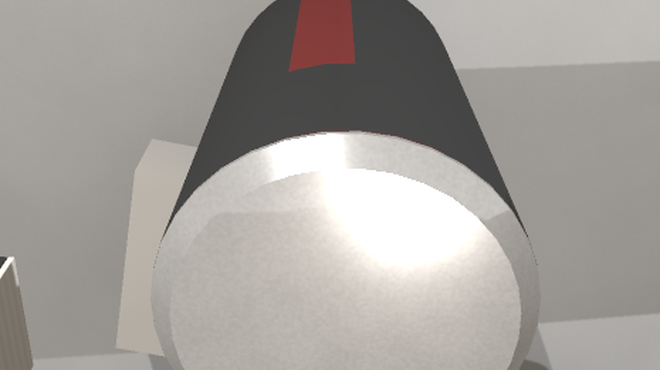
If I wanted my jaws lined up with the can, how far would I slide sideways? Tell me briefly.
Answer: About 0.2 inches to the left.
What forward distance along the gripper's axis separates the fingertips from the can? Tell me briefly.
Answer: Roughly 0.6 inches ahead of the tips.
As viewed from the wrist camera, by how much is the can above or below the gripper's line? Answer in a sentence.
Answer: You need 0.2 inches up.
